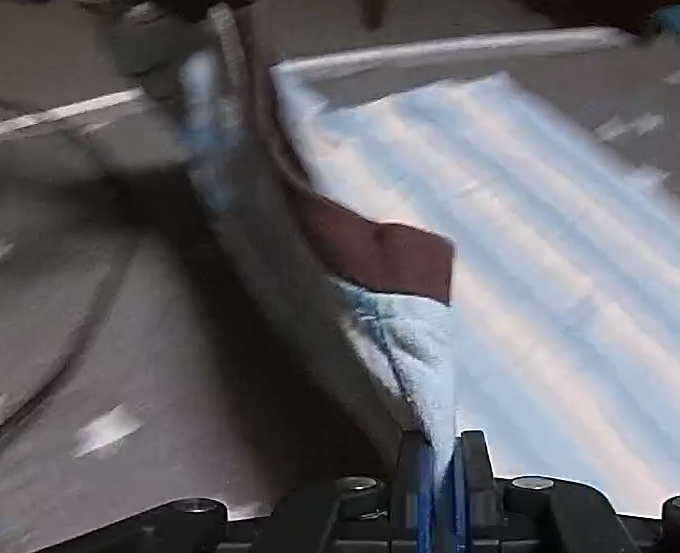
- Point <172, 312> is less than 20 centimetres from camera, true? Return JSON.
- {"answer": false}
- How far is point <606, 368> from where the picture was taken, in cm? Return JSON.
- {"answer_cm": 28.7}
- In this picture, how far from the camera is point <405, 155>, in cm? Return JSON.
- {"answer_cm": 38.2}
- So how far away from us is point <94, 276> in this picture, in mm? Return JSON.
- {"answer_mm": 323}
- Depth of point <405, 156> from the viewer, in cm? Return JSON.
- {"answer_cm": 38.2}
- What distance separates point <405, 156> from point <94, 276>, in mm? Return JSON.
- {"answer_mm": 168}
